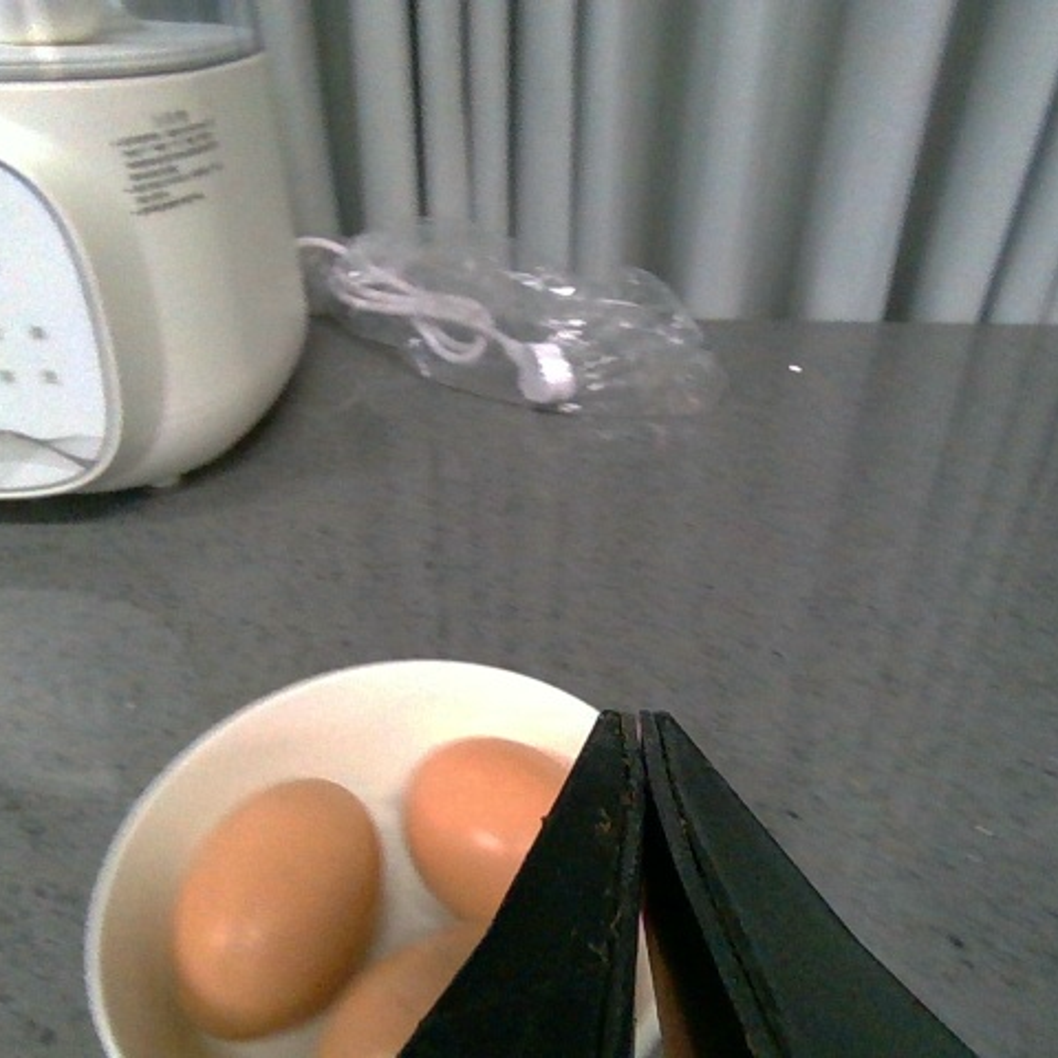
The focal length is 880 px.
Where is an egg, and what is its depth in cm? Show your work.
Position in the image: (274, 913)
Endpoints: (173, 909), (378, 909)
Apparent size = 378 − 173 = 205 px
Physical size ≈ 4.0 cm
Depth = focal length × physical size / apparent size = 880 × 4.0 / 205 = 17.2 cm
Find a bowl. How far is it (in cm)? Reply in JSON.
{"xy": [358, 726], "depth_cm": 21.6}
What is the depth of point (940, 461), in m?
0.430
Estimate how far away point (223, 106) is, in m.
0.340
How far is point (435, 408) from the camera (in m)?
0.470
